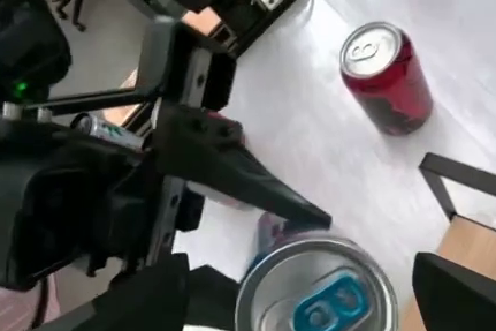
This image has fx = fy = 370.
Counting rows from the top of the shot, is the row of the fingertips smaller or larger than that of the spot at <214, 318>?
The row number is smaller for the fingertips.
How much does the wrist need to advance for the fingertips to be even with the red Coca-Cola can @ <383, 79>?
Estimated 0.234 m.
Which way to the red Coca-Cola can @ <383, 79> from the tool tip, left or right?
For the red Coca-Cola can @ <383, 79>, it's right.
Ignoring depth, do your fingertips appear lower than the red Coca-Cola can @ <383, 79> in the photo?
Yes.
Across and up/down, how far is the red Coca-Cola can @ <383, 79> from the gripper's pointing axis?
Move the gripper 0.083 m right and 0.048 m up.
